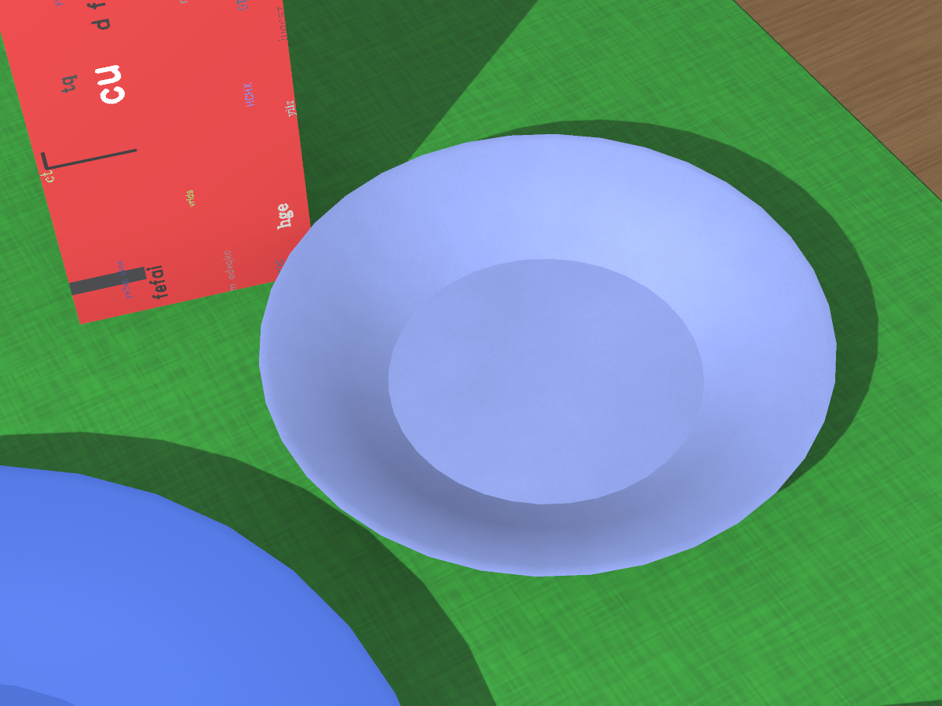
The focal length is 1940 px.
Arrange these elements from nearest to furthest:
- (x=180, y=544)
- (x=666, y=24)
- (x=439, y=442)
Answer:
(x=180, y=544), (x=439, y=442), (x=666, y=24)

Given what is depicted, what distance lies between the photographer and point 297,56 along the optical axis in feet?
2.134

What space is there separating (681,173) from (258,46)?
0.458 feet

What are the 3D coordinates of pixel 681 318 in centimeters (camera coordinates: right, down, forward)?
(6.2, -1.0, 56.7)

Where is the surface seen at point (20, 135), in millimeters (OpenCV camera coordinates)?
(-146, -71, 629)

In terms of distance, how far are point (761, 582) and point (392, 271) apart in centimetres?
14.5

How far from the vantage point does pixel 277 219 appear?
565 mm

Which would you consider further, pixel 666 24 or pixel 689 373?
pixel 666 24

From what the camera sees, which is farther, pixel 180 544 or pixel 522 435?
pixel 522 435

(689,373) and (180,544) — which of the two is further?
(689,373)

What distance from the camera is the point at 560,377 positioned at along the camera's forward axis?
21.82 inches

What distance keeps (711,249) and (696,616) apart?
119mm

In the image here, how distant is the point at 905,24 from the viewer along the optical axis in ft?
5.550

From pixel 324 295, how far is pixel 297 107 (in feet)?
0.325

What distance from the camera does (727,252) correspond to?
56.9 centimetres

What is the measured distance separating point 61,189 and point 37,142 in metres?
0.019

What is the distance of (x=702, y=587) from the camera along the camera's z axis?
51.3cm

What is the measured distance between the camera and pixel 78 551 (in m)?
0.505

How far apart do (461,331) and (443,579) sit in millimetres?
83

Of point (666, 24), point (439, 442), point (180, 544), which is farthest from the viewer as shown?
point (666, 24)

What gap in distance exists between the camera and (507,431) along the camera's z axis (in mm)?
542

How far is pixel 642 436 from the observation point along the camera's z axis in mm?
540

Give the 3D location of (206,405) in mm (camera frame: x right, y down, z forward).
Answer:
(-76, 15, 556)
